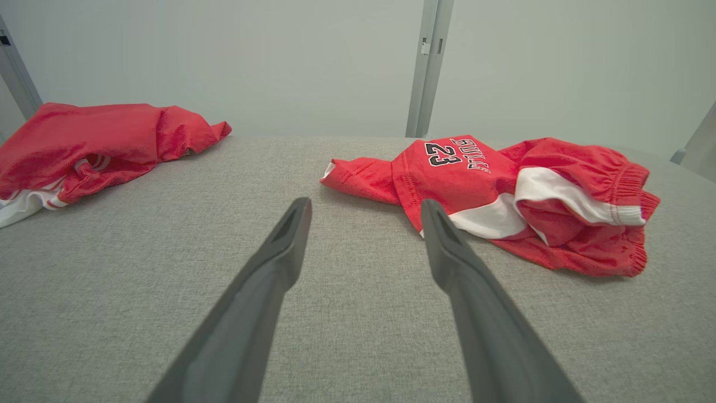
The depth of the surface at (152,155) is 334 mm.
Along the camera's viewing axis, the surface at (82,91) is 659 mm out.
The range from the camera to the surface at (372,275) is 221 mm.
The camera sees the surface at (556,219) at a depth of 220 mm.
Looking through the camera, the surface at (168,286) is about 205 mm away.
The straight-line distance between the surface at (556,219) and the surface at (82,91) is 1007 mm.
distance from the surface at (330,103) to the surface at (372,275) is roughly 607 mm
